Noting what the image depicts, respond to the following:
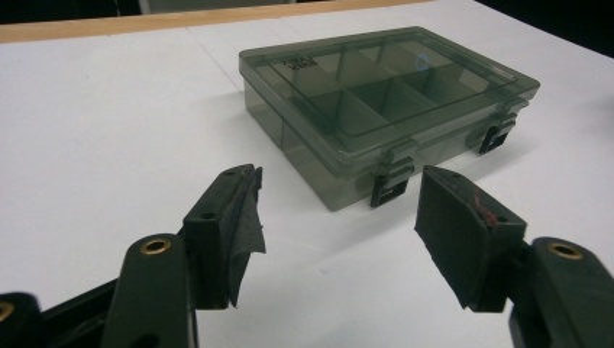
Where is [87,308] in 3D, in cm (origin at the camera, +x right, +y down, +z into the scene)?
(-4.3, 2.6, 6.1)

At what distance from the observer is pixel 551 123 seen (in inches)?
12.12

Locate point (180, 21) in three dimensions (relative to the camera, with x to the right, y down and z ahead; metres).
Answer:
(-0.172, -0.207, 0.421)

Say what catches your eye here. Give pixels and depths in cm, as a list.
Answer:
- box (384, 94): 24.8 cm

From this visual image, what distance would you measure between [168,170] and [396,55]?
22.2cm

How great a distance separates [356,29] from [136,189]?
35.4 centimetres

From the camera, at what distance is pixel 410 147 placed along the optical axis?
180mm

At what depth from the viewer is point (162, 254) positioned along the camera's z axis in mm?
65

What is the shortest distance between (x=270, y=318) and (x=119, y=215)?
0.336 ft

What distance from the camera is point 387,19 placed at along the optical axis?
470mm

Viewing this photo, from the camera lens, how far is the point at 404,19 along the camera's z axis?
1.574 feet

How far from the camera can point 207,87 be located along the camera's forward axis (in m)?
0.279

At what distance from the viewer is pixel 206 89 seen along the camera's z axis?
277 mm

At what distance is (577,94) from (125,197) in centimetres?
46.9

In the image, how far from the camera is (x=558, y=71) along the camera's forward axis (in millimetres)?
407

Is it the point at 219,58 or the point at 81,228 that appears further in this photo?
the point at 219,58

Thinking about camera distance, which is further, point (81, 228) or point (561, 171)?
point (561, 171)

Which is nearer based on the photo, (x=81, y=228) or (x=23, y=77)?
(x=81, y=228)
